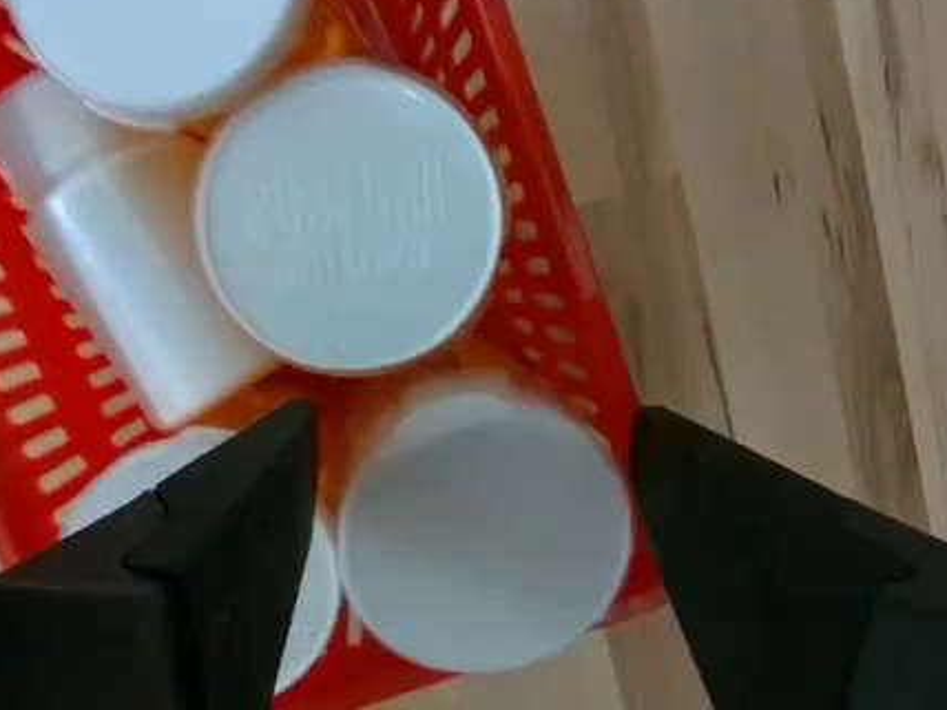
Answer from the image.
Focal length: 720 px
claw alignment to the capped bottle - left: 0.1 cm, down: 1.2 cm
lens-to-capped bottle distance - 11.0 cm
